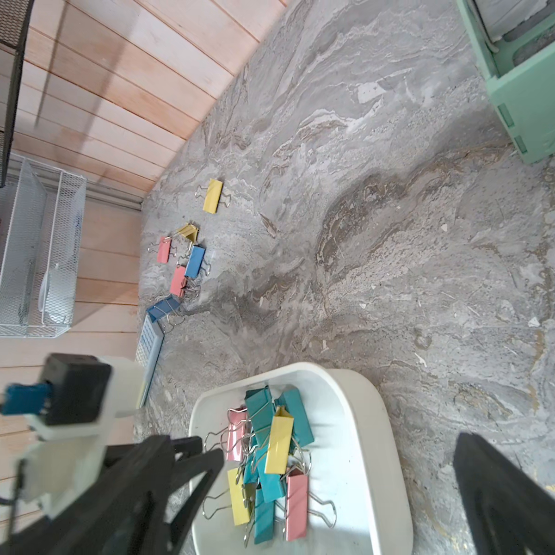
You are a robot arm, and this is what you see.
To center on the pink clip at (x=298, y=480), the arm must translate left.
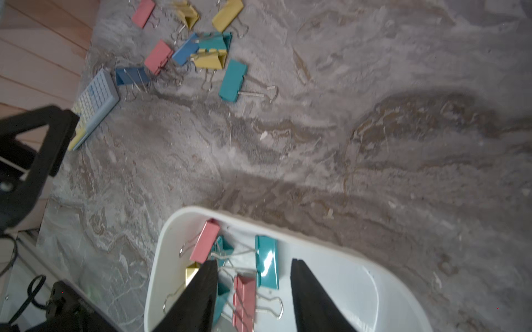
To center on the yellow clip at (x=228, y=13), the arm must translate left.
